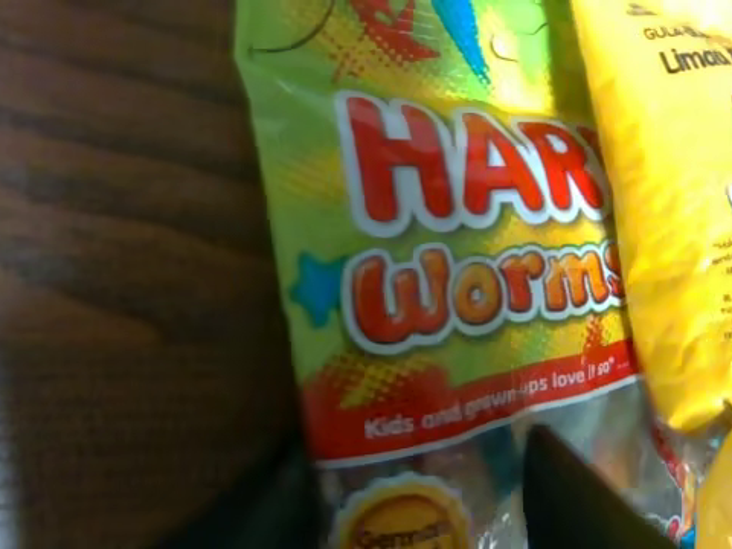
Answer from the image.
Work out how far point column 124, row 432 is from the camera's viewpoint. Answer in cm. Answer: 9.4 centimeters
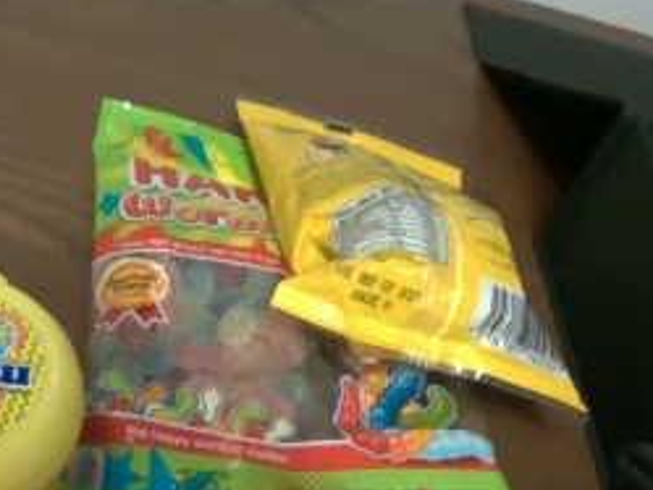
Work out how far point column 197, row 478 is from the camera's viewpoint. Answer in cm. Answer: 25.0 centimeters
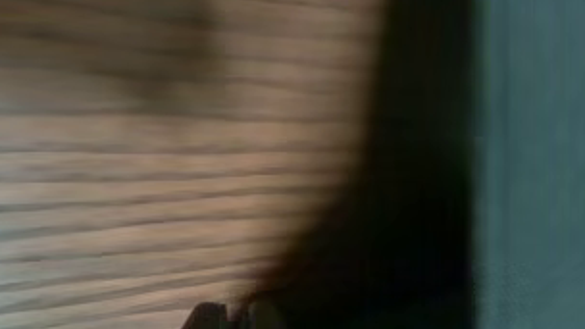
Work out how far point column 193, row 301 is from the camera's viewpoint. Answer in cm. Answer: 14.4 centimeters
